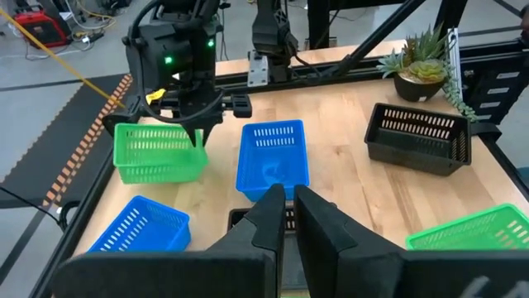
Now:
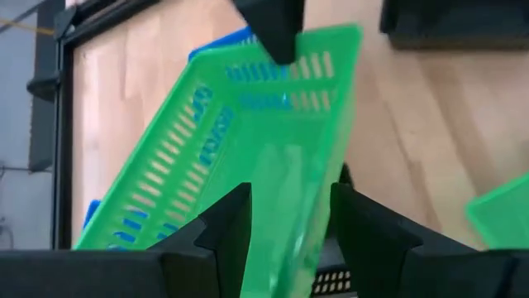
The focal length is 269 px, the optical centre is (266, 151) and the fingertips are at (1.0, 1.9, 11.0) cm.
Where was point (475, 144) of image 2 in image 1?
[415, 221]
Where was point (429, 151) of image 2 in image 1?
[387, 220]
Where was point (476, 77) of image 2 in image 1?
[416, 183]
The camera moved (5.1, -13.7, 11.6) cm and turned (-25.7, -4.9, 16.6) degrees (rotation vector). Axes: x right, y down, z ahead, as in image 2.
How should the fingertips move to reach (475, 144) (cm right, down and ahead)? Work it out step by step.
In image 1: (415, 221)
Lens distortion: small
Corrected for the turn = (415, 221) rotated by (25.7, 4.9, -16.6) degrees = (447, 47)
Disparity in y = 47 - 144 = -97 px
Pixels from centre = 47 - 151 = -104 px
Depth = (focal length * move down - pixels from centre * move ahead) / disparity = (269 * (-13.7) - (-104) * 11.6) / (-97) = (-3685.3 - (-1206.4)) / (-97) = -2478.9 / (-97) = 25.6 cm
Right of the camera: about 20.2 cm
Down from the camera: about -0.7 cm
Offset = (right, down, depth) - fingertips = (20.2, -0.7, 25.6) - (1.0, 1.9, 11.0) = (19.2, -2.6, 14.6) cm
If I closed now, would that point be between the fingertips? no
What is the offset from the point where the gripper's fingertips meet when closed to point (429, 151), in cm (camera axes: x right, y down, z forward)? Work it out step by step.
In image 1: (387, 220)
Lens distortion: small
Corrected for the turn = (387, 220) rotated by (25.7, 4.9, -16.6) degrees = (416, 55)
Disparity in y = 55 - 151 = -96 px
Pixels from centre = 55 - 151 = -96 px
Depth = (focal length * move down - pixels from centre * move ahead) / disparity = (269 * (-13.7) - (-96) * 11.6) / (-96) = (-3685.3 - (-1113.6)) / (-96) = -2571.7 / (-96) = 26.8 cm
Right of the camera: about 16.4 cm
Down from the camera: about 0.0 cm
Offset = (right, down, depth) - fingertips = (16.4, 0.0, 26.8) - (1.0, 1.9, 11.0) = (15.4, -1.9, 15.8) cm
If I closed now, would that point be between the fingertips? no
